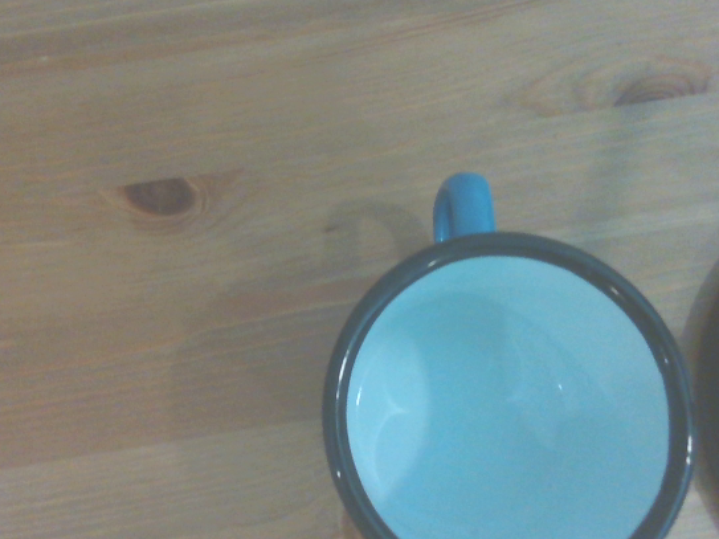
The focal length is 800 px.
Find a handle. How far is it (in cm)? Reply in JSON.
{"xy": [466, 208], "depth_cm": 22.8}
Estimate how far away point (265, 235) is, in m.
0.288
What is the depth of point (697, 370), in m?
0.275
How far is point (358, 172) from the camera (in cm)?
29.1
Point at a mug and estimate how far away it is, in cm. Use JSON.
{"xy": [510, 412], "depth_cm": 27.2}
